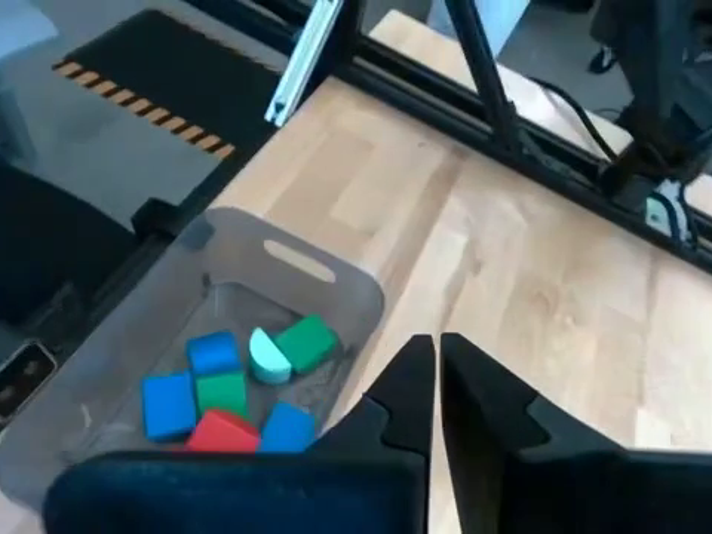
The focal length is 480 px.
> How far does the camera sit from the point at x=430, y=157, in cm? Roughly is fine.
roughly 52 cm
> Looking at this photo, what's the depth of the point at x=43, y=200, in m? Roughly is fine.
roughly 0.62 m
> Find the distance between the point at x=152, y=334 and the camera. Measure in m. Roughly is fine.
roughly 0.35 m
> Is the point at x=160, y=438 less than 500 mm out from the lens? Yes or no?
yes
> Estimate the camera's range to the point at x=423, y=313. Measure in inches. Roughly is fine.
roughly 16 in
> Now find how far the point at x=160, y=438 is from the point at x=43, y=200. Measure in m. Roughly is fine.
roughly 0.45 m
